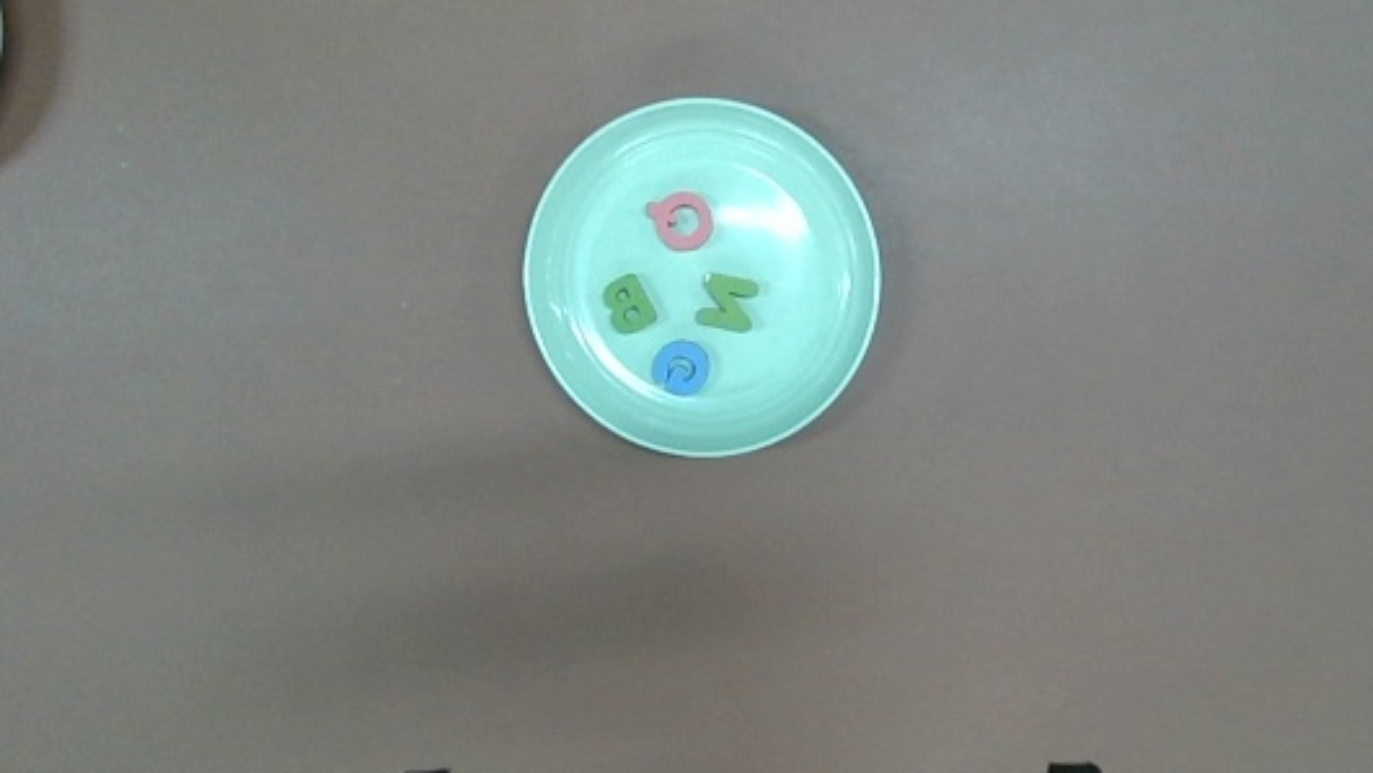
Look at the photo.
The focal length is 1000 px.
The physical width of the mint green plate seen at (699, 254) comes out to 198 millimetres.
